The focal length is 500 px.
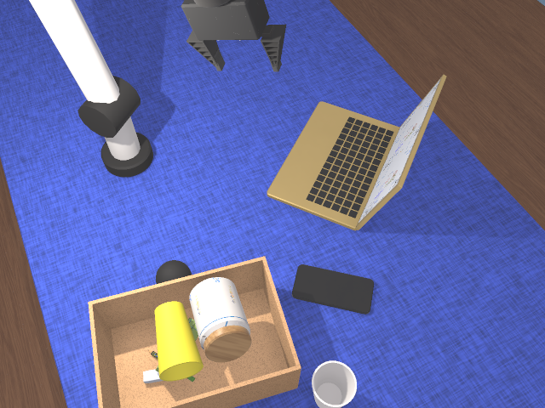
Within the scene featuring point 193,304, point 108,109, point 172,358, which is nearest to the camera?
point 172,358

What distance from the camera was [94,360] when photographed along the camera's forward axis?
2.519 feet

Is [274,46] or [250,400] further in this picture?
[250,400]

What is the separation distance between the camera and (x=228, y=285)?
2.715 feet

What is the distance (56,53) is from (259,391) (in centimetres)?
103.6

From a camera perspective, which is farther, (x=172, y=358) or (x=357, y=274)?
(x=357, y=274)

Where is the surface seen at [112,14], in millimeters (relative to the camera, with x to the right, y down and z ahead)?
(-453, -537, 1428)

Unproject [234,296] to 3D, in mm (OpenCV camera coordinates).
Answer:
(-61, 149, 814)

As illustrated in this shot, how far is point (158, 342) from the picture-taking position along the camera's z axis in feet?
2.549

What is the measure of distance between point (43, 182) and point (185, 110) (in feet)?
1.187

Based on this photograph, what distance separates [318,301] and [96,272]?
435mm

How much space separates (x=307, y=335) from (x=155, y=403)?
0.940 ft

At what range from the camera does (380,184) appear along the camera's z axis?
102.6 centimetres

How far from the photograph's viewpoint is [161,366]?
0.751m

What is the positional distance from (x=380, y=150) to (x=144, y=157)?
1.723 ft

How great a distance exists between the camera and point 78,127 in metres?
1.191

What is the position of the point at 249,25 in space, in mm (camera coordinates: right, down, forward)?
(-29, -233, 657)

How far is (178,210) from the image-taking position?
1063mm

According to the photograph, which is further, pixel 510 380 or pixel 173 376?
pixel 510 380

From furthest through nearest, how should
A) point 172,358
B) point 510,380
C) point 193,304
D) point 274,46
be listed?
point 510,380 → point 193,304 → point 172,358 → point 274,46

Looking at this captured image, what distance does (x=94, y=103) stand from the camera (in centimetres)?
95.1

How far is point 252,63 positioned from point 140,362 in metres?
0.801

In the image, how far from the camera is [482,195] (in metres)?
1.088
